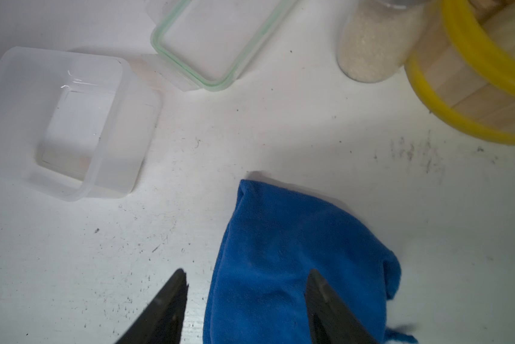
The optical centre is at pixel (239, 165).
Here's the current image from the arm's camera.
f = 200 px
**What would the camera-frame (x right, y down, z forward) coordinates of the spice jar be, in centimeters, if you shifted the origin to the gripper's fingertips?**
(11.4, -15.3, 6.6)

